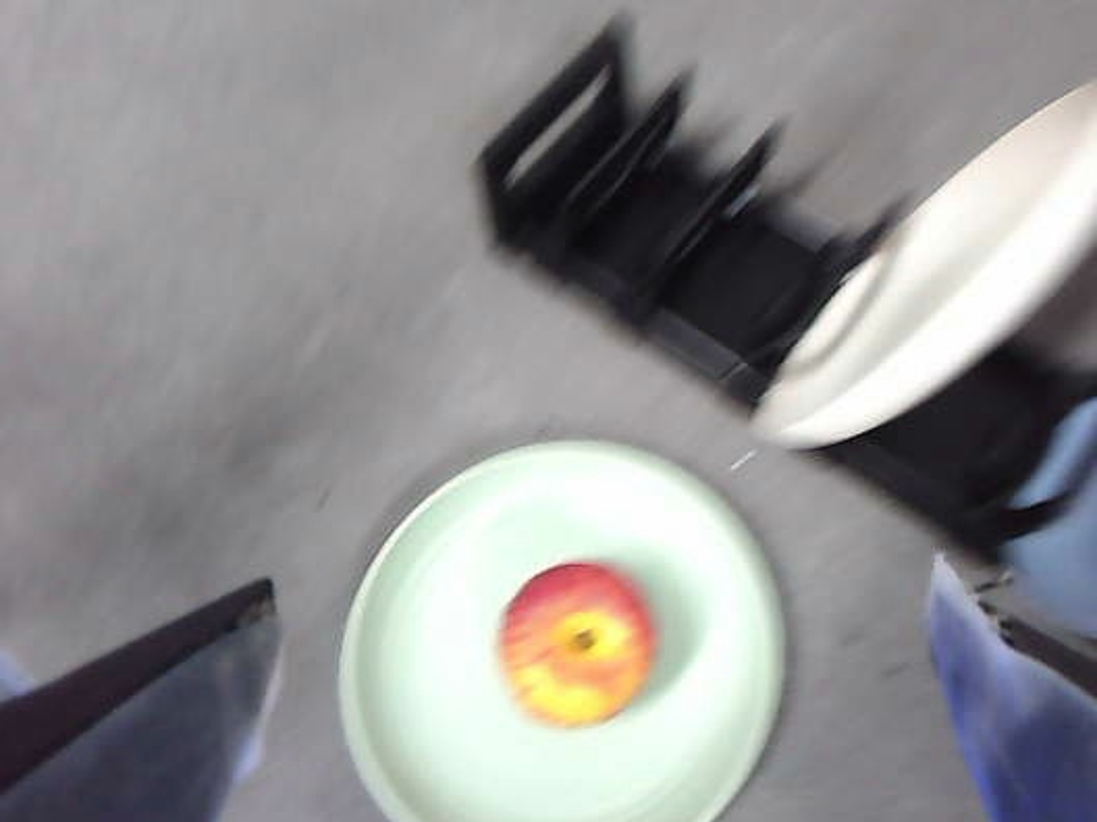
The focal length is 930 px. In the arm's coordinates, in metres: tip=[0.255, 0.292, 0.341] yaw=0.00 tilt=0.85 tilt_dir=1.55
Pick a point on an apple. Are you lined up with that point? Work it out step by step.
Apple: pixel (580, 644)
Going straight down, the gripper lands at: (588, 816)
Gap right in the image ≈ -0.005 m
Gap up in the image ≈ 0.062 m
Image right, in the arm's axes = (cos(yaw), sin(yaw)) = (cos(0.00), sin(0.00)) = (1.000, 0.000)
Image up, in the arm's axes = (-sin(yaw), cos(yaw)) = (0.000, 1.000)
Move = gap right · image right + gap up · image up = -0.005 · (1.000, 0.000) + 0.062 · (0.000, 1.000) = (-0.005, 0.062) m
Goal = tip + move = (0.255, 0.292) + (-0.005, 0.062) = (0.250, 0.354) m
Length of the move = √((-0.005)² + 0.062²) = 0.062 m
Lined up (within 0.02 m)? 0.062 ≥ 0.02, so no
